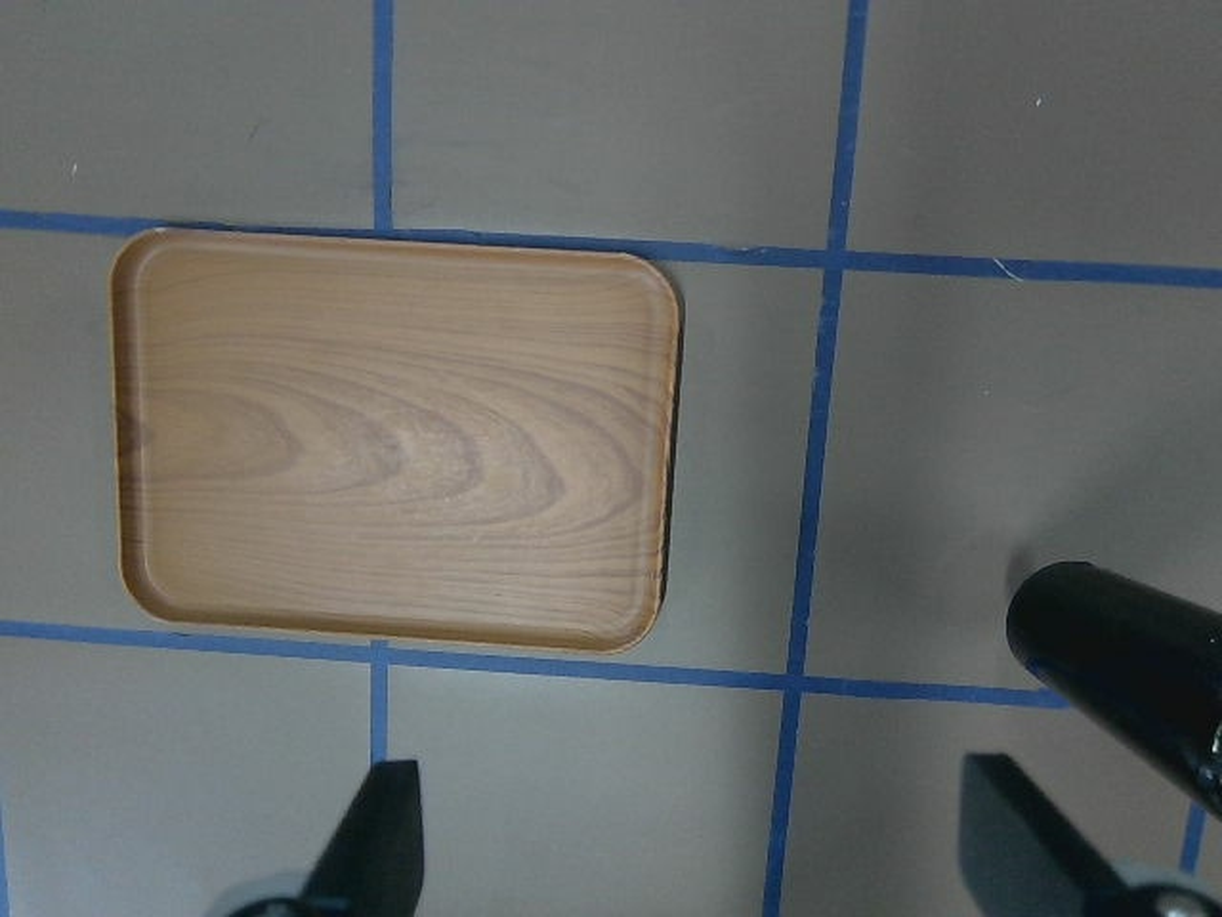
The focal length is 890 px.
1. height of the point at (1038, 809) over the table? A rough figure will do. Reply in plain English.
Measured up from the table, the point at (1038, 809) is at 37 centimeters.
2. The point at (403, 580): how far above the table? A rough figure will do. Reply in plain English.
The point at (403, 580) is 0 centimeters above the table.
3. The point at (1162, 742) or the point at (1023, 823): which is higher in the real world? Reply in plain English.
The one that's higher is the point at (1023, 823).
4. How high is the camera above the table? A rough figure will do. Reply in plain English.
The lens's height over the table is 49 centimeters.
